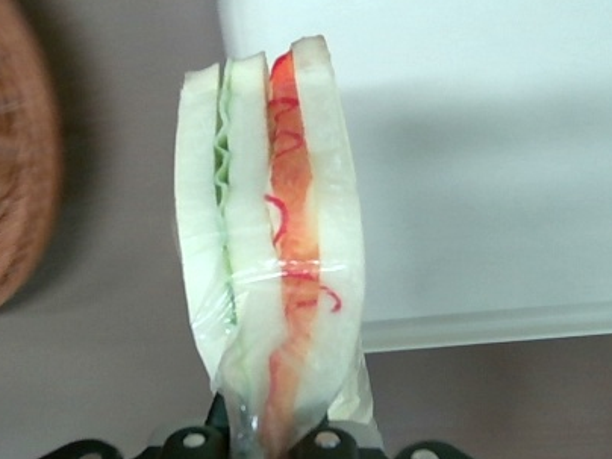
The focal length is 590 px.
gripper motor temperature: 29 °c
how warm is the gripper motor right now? the gripper motor is at 29 °c.
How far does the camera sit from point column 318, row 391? 5.0 inches
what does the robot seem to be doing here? picking up or moving a wrapped sandwich
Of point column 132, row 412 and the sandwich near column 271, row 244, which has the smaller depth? The sandwich near column 271, row 244
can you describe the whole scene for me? a sandwich in clear plastic wrap is held upright by a dark gripper at the bottom of the view. behind it is a grey-brown surface with a big white tray or board on the right and part of a round, reddish-brown object on the left.
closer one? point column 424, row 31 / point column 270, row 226 Point column 270, row 226
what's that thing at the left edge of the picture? it's a round, reddish-brown object that looks like a woven basket or tray, partly out of view.
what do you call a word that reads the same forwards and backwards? it's called a palindrome.
